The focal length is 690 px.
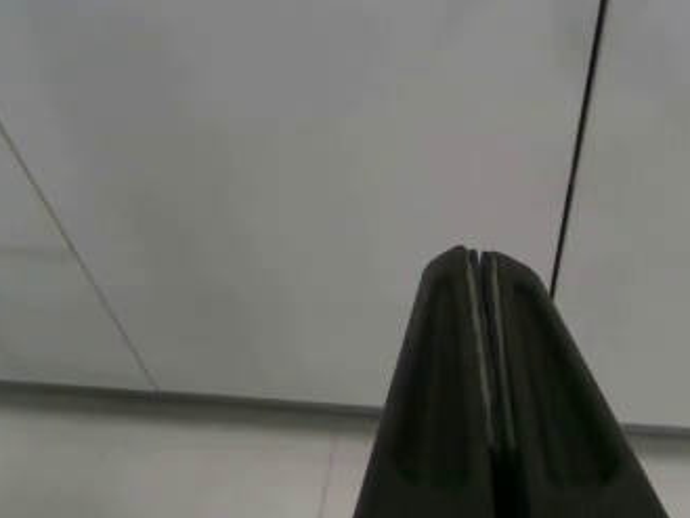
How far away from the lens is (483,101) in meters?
0.417

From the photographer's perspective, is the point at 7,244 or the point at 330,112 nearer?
the point at 330,112

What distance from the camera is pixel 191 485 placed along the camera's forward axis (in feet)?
2.498

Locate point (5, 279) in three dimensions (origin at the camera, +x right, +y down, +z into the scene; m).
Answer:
(-0.287, 0.019, 0.623)

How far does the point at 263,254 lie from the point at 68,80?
0.591ft

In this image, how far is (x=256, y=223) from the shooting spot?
0.526 meters

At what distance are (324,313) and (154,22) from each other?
0.896 feet

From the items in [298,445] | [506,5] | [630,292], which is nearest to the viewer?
[506,5]

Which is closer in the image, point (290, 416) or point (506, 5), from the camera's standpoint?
point (506, 5)

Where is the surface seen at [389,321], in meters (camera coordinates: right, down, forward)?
(0.039, 0.055, 0.592)

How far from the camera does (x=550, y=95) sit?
15.98 inches

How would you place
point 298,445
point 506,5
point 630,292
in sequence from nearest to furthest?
point 506,5, point 630,292, point 298,445

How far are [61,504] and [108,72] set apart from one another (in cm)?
51.9

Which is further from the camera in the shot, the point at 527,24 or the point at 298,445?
the point at 298,445

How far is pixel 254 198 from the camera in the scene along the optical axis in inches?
19.93

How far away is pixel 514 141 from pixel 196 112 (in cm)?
20.5

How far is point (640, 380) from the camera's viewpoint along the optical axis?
607 mm

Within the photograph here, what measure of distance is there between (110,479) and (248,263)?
36.9 cm

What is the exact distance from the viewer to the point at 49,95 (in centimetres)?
46.7

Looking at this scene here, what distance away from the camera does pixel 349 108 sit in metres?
0.437

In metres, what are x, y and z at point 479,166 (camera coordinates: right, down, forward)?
(0.090, -0.061, 0.453)

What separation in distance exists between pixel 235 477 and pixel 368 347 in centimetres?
25.2

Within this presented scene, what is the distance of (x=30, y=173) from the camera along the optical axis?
0.526m
